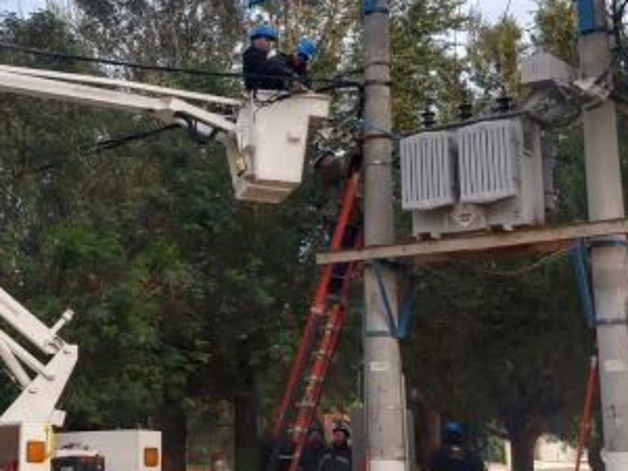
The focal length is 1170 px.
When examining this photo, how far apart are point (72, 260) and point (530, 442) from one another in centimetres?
1532

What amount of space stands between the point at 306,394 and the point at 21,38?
340 inches

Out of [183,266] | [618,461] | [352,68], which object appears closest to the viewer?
[618,461]

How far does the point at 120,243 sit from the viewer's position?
50.3ft

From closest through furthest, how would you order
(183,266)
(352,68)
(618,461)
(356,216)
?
1. (618,461)
2. (356,216)
3. (183,266)
4. (352,68)

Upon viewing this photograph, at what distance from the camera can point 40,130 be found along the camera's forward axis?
54.1 feet

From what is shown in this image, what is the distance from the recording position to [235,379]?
1957 cm

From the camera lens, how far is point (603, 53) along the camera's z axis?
36.6ft

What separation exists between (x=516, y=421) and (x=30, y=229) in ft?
41.4

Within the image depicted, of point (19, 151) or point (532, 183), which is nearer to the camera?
point (532, 183)

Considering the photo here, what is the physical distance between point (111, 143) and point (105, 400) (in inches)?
126

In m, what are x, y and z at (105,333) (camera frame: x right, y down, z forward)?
(-2.53, 1.19, 14.07)

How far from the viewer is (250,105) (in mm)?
11122

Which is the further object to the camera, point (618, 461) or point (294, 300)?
point (294, 300)

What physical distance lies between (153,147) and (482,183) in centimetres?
741

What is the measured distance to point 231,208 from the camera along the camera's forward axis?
16.3 meters

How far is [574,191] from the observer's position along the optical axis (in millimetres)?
13590

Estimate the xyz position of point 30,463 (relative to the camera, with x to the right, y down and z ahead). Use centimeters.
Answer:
(-239, 193, 964)

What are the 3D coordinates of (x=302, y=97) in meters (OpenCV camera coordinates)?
(-0.12, -1.28, 11.06)

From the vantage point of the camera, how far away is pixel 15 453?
417 inches

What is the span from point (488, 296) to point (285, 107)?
598 centimetres

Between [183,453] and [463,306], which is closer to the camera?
[463,306]

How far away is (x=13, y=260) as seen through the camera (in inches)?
565
